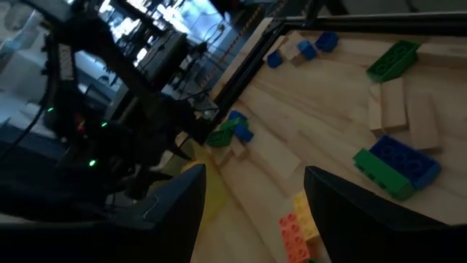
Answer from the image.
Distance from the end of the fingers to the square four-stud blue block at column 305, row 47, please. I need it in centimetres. around 44.4 cm
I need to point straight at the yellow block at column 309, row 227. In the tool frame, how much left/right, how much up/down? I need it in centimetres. right 8.4 cm, down 16.6 cm
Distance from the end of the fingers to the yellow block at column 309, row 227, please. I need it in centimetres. around 23.7 cm
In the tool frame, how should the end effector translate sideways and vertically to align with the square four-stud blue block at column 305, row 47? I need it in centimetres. right 13.2 cm, up 4.8 cm
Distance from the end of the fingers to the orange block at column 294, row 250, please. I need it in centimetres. around 24.5 cm
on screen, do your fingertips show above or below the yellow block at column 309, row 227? above
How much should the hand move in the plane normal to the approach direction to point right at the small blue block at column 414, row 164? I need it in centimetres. right 18.0 cm, down 6.4 cm
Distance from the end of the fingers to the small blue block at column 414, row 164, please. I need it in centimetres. around 22.9 cm
